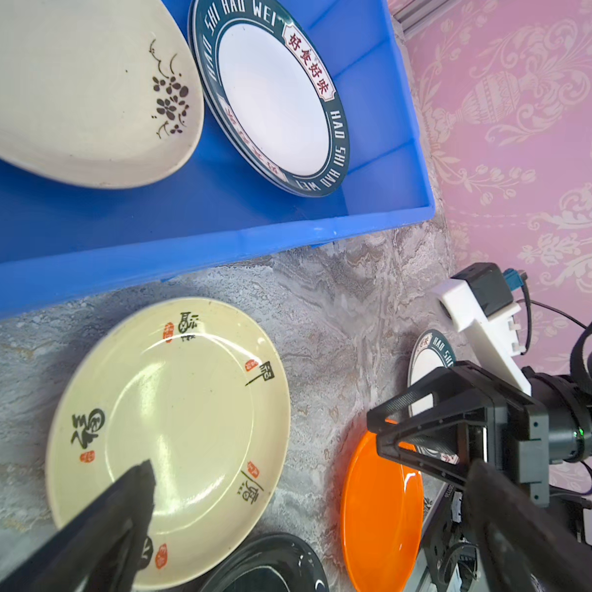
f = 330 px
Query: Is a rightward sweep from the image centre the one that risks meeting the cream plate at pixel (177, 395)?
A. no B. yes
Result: A.
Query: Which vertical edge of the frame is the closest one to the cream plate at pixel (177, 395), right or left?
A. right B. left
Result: B.
